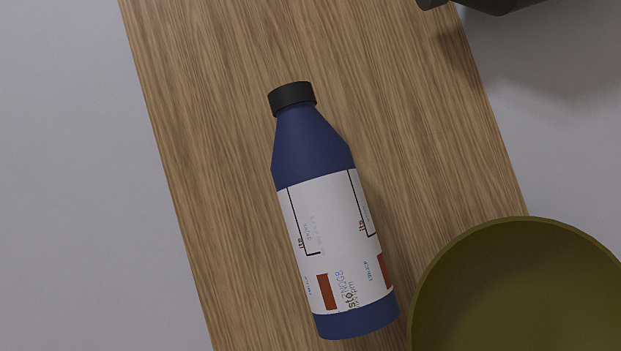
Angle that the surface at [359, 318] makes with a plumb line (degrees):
89
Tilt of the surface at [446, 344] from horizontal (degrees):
26
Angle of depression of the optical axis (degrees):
85
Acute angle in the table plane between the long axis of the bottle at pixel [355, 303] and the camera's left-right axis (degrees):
73
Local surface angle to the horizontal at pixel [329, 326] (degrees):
42
